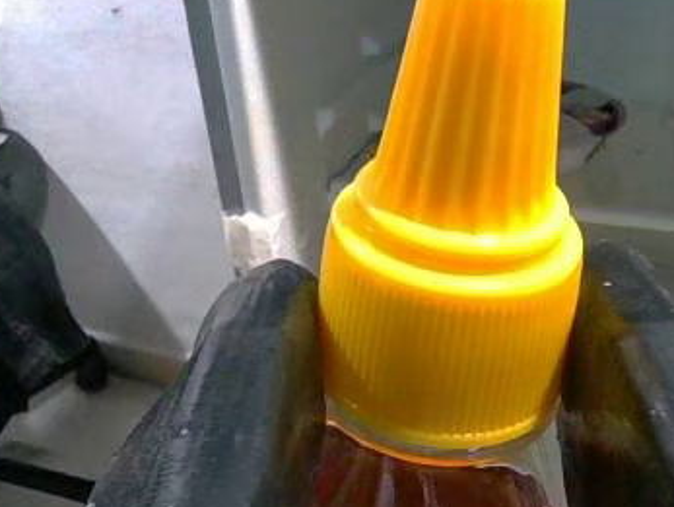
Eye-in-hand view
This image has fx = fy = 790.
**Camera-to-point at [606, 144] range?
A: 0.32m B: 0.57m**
B: 0.57m

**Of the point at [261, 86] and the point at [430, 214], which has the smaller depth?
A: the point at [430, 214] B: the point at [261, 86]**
A: the point at [430, 214]

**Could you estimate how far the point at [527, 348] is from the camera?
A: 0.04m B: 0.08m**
B: 0.08m

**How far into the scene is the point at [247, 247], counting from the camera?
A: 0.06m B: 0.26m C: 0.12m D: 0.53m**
D: 0.53m

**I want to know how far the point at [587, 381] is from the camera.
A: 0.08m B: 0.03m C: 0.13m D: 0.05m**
A: 0.08m

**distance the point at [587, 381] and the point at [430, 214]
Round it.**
0.03m

